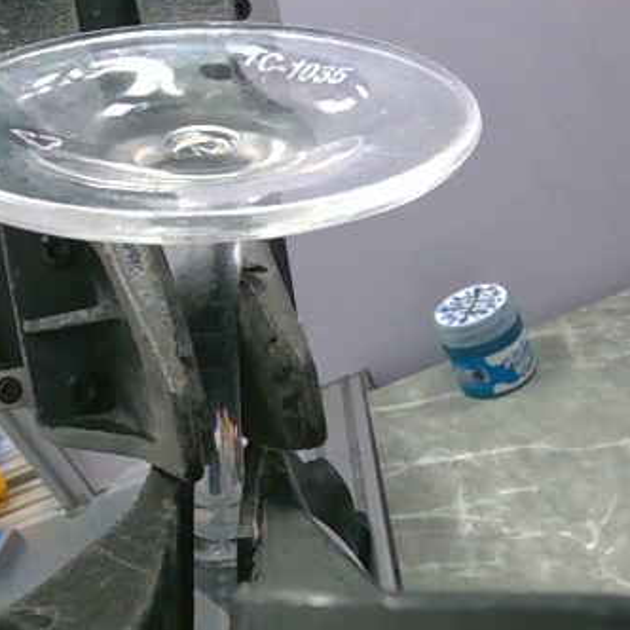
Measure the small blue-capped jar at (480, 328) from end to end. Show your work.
Actual size ≈ 8.5 cm
Edge pixels: (466, 290), (504, 391)
Size in the image = sqrt((504 - 466)^2 + (391 - 290)^2) = 108 px
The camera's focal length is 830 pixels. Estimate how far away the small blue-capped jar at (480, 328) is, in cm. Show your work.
Depth = focal length * actual size / size in the image = 830 * 8.5 / 108 = 65.3 cm
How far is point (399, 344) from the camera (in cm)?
74.5
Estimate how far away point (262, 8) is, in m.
0.187
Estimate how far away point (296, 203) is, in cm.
9.4
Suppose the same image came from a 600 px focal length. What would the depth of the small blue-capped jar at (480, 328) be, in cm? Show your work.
Depth = focal length * actual size / size in the image = 600 * 8.5 / 108 = 47.2 cm
